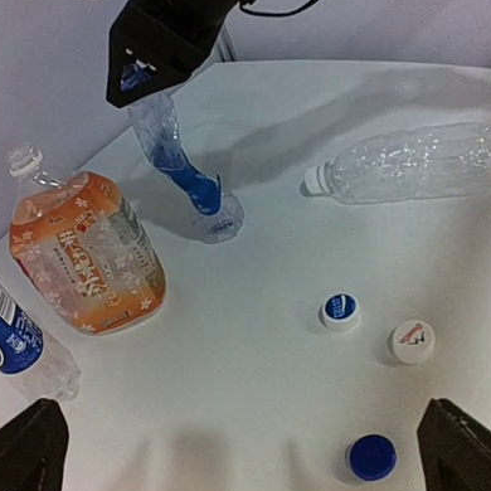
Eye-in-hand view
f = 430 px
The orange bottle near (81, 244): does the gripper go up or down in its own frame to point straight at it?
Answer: down
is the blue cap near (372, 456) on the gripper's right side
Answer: yes
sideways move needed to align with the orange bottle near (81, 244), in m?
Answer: left by 0.137
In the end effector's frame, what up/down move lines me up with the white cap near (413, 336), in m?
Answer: down by 0.117
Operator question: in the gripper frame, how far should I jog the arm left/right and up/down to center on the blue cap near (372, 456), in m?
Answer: right by 0.083 and down by 0.156
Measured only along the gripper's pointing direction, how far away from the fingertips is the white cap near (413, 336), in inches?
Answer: 6.3
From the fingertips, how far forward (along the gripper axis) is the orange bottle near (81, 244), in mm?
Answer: 238
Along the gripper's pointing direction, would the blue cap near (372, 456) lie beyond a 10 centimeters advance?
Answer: no
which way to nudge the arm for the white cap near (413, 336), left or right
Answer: right
